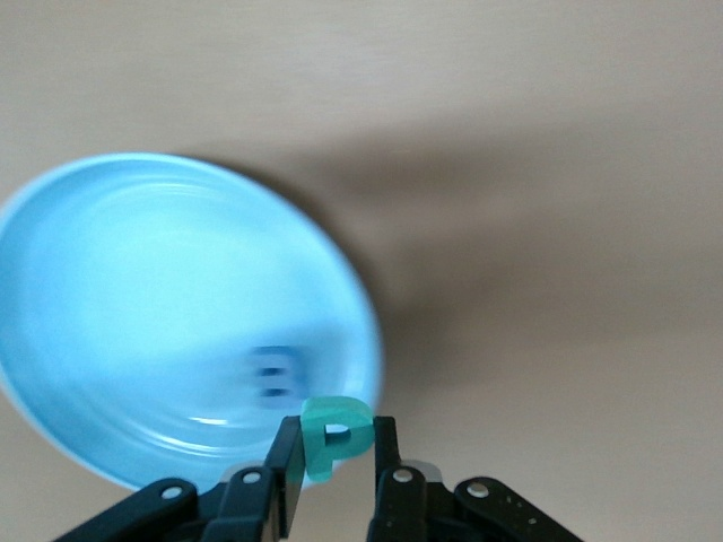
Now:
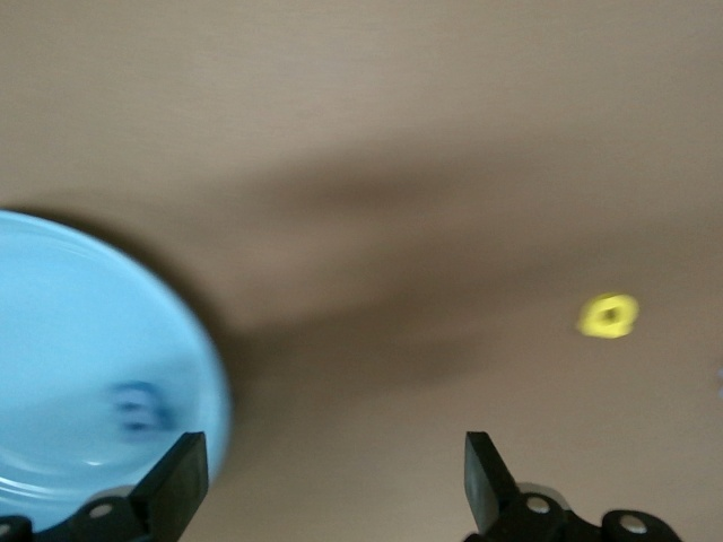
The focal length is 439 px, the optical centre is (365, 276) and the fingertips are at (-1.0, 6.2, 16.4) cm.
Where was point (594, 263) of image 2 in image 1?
out of view
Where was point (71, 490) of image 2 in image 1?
[204, 446]
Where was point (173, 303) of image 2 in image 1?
[341, 267]
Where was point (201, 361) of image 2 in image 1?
[358, 333]
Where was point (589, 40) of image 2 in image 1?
out of view
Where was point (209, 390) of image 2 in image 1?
[358, 362]
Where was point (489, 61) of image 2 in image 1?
out of view
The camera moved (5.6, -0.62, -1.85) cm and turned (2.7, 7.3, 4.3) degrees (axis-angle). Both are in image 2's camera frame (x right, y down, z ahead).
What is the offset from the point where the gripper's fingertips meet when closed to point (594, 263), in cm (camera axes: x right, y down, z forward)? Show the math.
Same point in image 1: out of view, so can't triangulate
Depth by eye: about 24.7 cm
Right of the camera = (x - centre x) * depth / focal length = (594 - 365) * 24.7 / 439 = 12.9 cm
Down from the camera = (y - centre y) * depth / focal length = (263 - 276) * 24.7 / 439 = -0.7 cm
From the fingertips = (right, down, depth) - fingertips = (12.9, -0.7, 24.7) - (-1.0, 6.2, 16.4) = (13.9, -6.9, 8.3) cm
Between the fingers? no
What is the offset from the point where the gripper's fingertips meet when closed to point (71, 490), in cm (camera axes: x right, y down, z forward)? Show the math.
Same point in image 1: (204, 446)
Lens distortion: small
Corrected for the turn = (204, 446) rotated by (-2.7, -7.3, -4.3) degrees = (148, 496)
Parallax in x = 148 - 71 = 77 px
Pixels from centre = 148 - 365 = -217 px
Depth = (focal length * move right - pixels from centre * move ahead) / parallax = (439 * 5.6 - (-217) * (-1.85)) / 77 = (2458.4 - 401.45) / 77 = 2056.95 / 77 = 26.7 cm
Right of the camera: about -18.0 cm
Down from the camera: about 13.3 cm
From the fingertips = (right, down, depth) - fingertips = (-18.0, 13.3, 26.7) - (-1.0, 6.2, 16.4) = (-17.0, 7.1, 10.3) cm
Between the fingers? no
